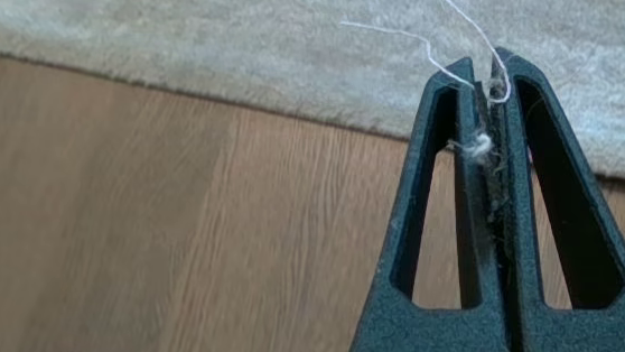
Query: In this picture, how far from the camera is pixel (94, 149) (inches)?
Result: 30.2
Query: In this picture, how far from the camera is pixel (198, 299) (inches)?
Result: 27.9
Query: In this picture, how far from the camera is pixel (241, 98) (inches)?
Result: 29.3
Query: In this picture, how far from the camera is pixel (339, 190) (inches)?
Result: 27.7
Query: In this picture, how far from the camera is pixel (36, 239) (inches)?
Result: 29.8
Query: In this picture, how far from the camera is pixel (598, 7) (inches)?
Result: 26.8
